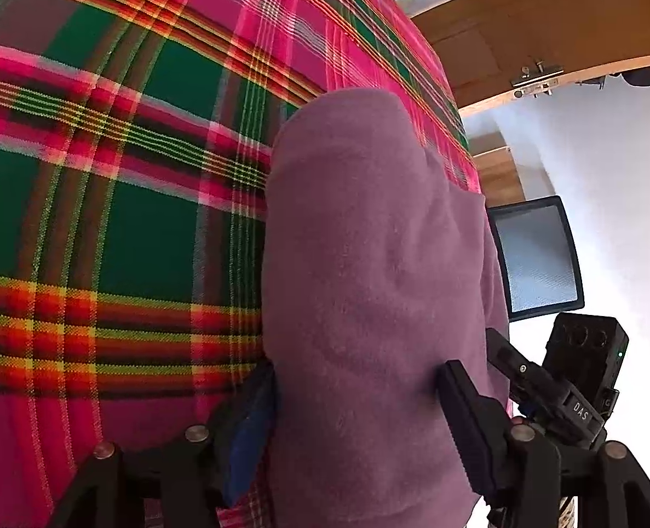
* **the dark screen at column 535, row 258 observed depth:** 1043 millimeters.
* **the wooden door at column 584, row 31 camera depth:** 674 millimeters.
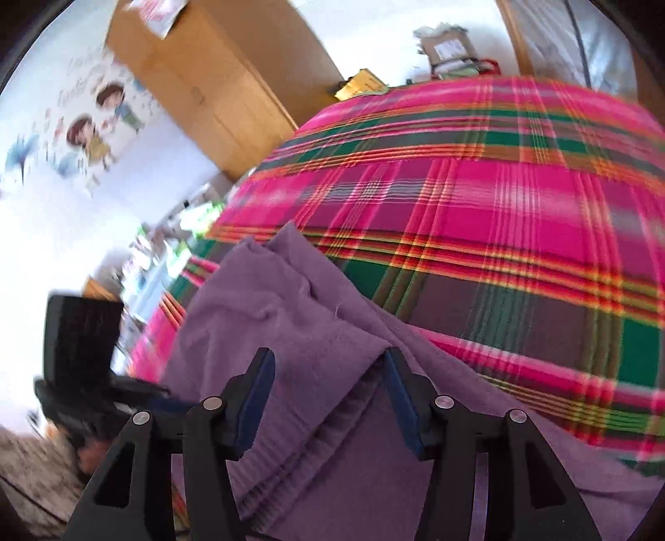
* **the point at column 341, row 135 observed depth:** 356 millimeters.
* **the point at column 417, row 260 camera depth:** 163 millimeters.
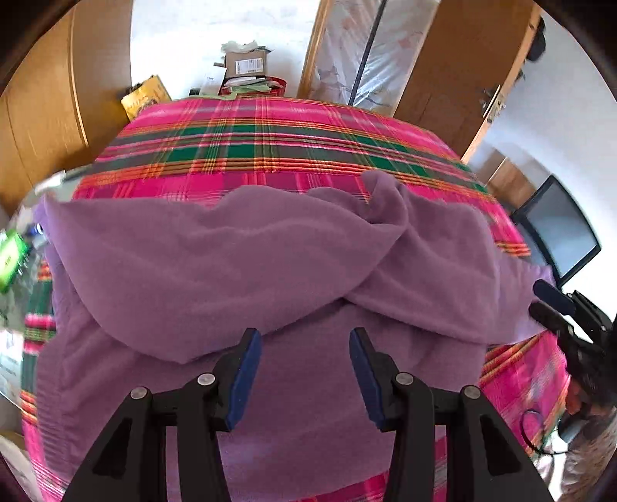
* **the pink plaid cloth at column 385, row 128 observed depth:** 438 millimeters.
* **the table at column 269, row 128 camera depth:** 320 millimeters.
